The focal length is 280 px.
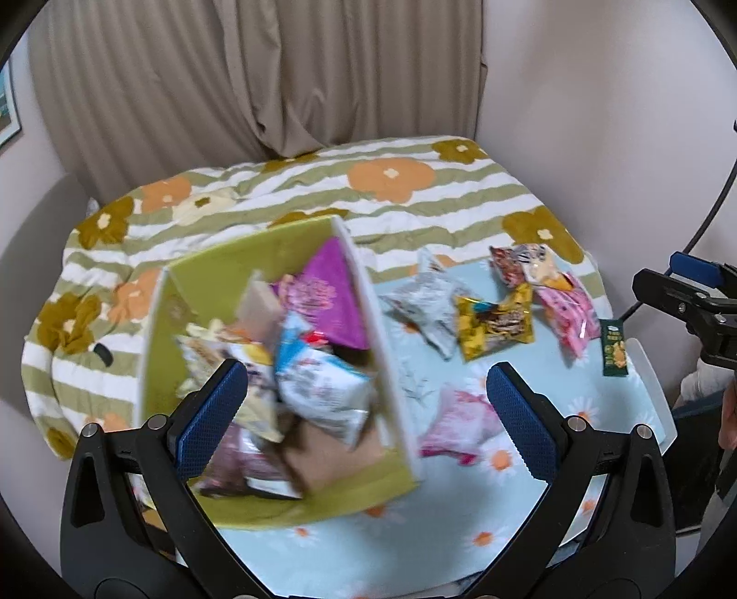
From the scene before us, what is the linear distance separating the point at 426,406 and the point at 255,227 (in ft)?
2.335

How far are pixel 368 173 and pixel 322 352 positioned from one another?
2.513 ft

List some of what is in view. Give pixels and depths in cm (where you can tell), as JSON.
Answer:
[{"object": "white-blue bag", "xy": [323, 391], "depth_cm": 22.5}, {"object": "yellow packet", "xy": [494, 322], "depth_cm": 31.0}, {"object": "dark green stick packet", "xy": [615, 353]}, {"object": "silver packet", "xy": [428, 303], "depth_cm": 31.9}, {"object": "purple foil bag", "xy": [330, 299], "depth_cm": 29.9}, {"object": "pink packet", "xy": [460, 426], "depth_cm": 23.7}]

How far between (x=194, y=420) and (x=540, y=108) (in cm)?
118.8

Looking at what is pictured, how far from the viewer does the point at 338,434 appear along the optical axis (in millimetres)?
248

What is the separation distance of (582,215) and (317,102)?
1.103 meters

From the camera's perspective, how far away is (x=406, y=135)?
1.274 m

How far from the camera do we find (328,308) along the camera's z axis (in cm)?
29.4

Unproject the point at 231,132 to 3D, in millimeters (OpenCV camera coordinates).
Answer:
(-596, -666, 1035)

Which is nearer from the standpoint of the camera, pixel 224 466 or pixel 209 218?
pixel 224 466

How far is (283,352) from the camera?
24.7cm

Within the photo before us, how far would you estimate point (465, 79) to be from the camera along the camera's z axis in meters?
1.014

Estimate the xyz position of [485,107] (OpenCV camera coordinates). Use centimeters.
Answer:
(56.3, -81.9, 106.6)

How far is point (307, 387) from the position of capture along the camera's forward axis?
0.231 meters

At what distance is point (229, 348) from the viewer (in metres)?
0.221

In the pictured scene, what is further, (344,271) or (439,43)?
(439,43)

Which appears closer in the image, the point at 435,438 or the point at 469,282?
the point at 435,438

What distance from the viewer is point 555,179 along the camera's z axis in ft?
2.689
